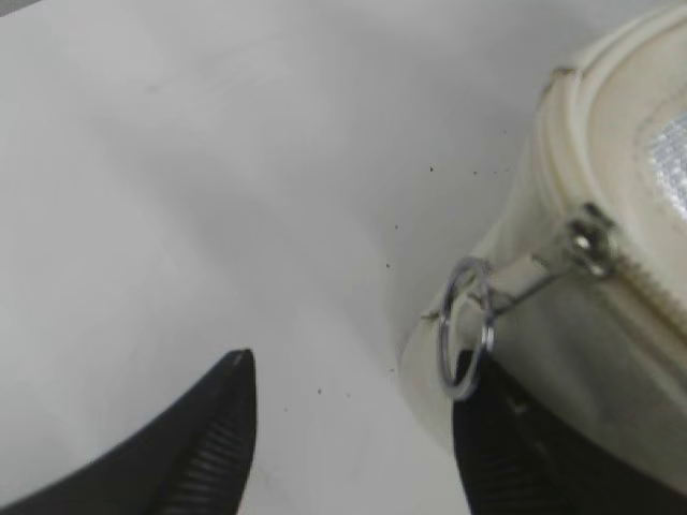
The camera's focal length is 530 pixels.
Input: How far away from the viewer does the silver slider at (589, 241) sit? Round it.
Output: About 3 in
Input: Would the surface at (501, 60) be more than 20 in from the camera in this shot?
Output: No
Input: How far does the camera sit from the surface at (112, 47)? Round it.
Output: About 12 in
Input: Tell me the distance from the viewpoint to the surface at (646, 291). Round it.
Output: About 3 in
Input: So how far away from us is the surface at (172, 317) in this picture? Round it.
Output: About 9 in
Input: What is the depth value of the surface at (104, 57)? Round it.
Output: About 11 in
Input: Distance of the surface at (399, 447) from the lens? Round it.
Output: About 8 in
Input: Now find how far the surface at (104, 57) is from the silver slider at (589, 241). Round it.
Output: About 11 in
